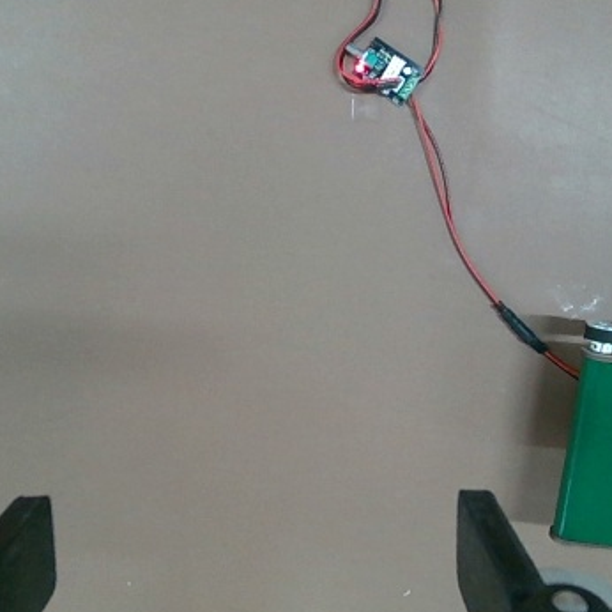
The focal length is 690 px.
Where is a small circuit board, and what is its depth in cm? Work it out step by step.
Pixel: (381, 64)
Edge pixels: (363, 55), (413, 88)
Size in pixels = sqrt((413 - 363)**2 + (88 - 55)**2) = 60 px
Actual size ~ 4.9 cm
Depth = focal length * actual size / size in pixels = 690 * 4.9 / 60 = 56.4 cm
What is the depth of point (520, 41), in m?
0.560
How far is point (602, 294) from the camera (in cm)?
58.9
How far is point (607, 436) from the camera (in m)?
0.535
